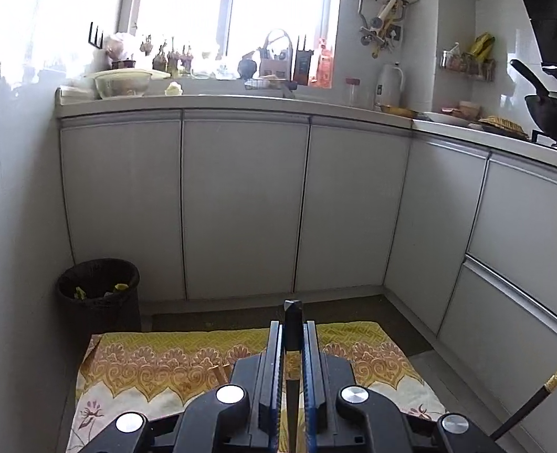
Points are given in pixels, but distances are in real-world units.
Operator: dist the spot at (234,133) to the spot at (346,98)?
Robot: 81.8 centimetres
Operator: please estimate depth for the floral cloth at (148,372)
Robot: 48.7 centimetres
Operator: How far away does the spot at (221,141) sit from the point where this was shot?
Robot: 95.6 centimetres
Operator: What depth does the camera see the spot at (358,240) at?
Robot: 121.3 centimetres
